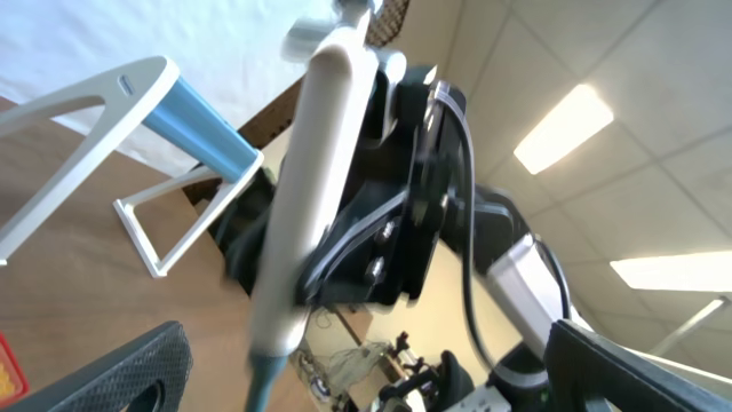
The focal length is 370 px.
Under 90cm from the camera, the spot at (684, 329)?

nope

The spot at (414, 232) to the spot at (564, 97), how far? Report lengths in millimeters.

2678mm

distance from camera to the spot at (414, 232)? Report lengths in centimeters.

20.0cm

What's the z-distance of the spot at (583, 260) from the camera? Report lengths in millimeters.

3179mm

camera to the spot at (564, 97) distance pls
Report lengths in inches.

95.0in

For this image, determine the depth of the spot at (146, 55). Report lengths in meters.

0.713m

